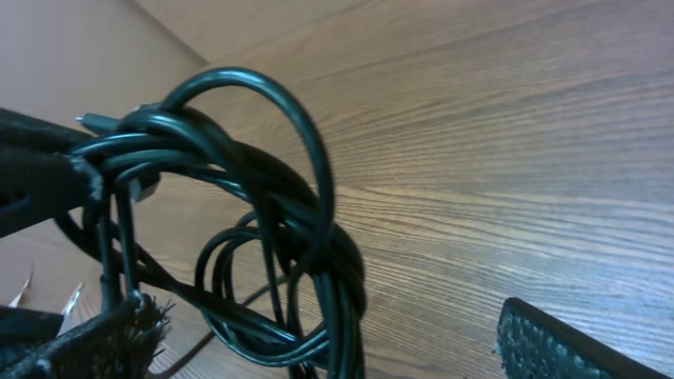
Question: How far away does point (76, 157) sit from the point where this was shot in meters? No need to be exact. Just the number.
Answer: 0.09

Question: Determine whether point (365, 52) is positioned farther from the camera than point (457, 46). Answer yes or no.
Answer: Yes

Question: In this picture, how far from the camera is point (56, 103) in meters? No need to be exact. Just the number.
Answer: 0.80

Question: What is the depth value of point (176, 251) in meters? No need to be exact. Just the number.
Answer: 0.64

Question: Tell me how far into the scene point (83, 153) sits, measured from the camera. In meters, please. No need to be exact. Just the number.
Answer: 0.09

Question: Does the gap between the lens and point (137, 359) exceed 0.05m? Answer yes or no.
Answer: Yes

